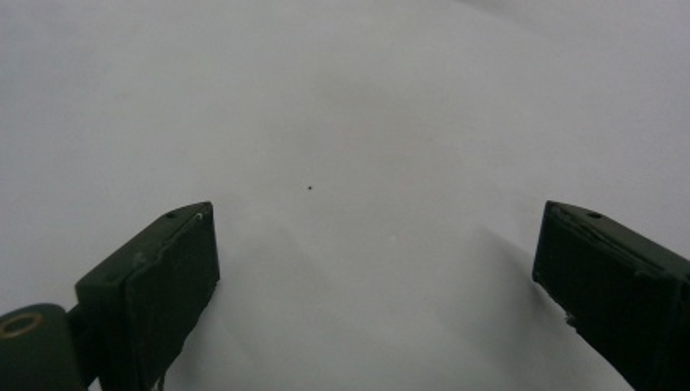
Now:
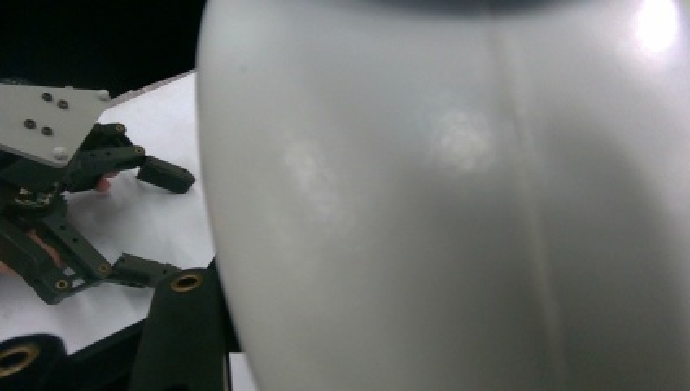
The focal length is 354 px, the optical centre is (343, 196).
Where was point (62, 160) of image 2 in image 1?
moved
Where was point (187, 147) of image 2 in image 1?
out of view
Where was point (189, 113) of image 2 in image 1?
out of view
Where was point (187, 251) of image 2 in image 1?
out of view
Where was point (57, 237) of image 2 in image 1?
moved
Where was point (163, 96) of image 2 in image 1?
out of view
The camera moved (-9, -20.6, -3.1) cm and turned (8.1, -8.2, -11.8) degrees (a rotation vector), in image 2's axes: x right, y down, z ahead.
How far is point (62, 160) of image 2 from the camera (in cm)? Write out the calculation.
In image 1: it moved, so can't triangulate
Depth by eye ≈ 18.4 cm
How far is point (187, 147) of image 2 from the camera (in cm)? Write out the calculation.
In image 1: out of view, so can't triangulate
Depth by eye ≈ 34.1 cm
